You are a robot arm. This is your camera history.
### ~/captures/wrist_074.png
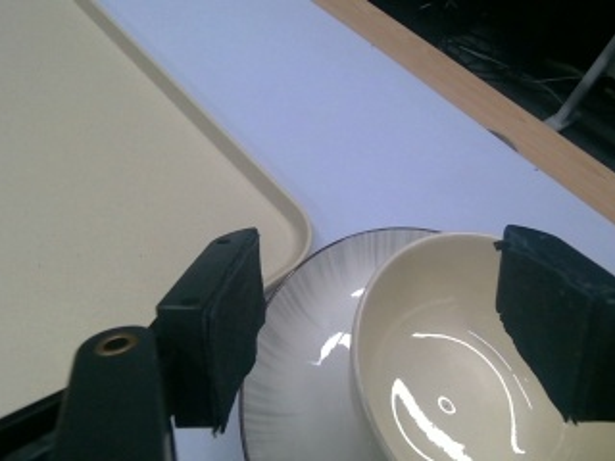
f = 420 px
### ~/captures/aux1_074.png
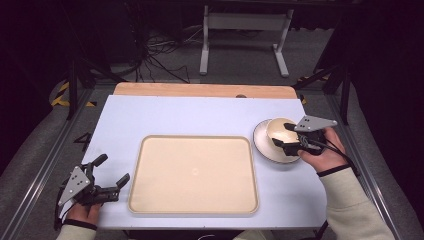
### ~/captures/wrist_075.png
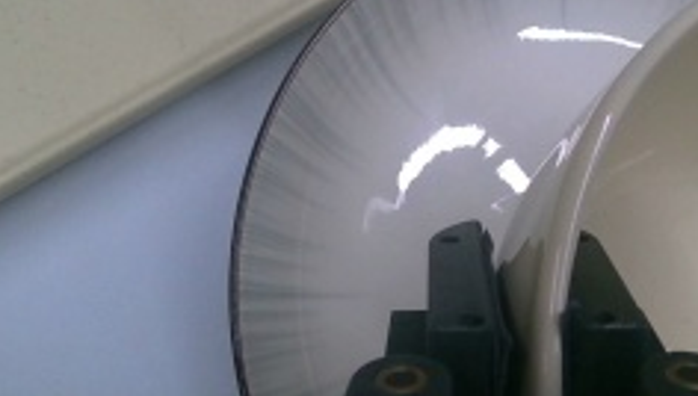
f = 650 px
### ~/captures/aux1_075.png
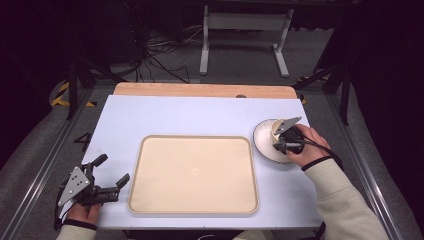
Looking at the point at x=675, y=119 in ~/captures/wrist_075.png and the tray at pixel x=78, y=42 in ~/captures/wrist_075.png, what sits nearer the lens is the point at x=675, y=119 in ~/captures/wrist_075.png.
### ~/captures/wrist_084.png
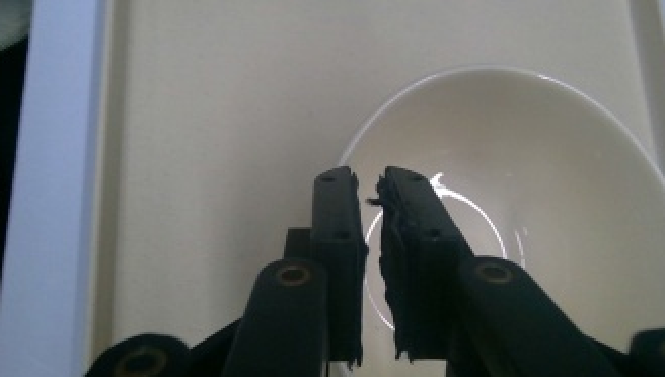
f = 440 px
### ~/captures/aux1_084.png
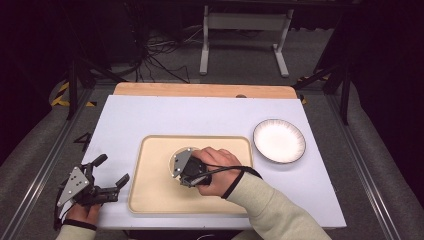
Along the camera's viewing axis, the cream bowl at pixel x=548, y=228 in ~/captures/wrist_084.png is 16.9 cm out.
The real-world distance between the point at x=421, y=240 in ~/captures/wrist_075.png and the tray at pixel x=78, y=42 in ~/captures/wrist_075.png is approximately 9.0 cm.
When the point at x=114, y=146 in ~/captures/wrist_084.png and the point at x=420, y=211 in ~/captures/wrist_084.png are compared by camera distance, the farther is the point at x=114, y=146 in ~/captures/wrist_084.png.
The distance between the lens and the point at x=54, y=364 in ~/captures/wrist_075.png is 14.5 cm.
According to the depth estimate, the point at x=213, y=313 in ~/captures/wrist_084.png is 16.8 cm from the camera.
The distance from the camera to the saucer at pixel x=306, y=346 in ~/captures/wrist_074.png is 20.8 cm.
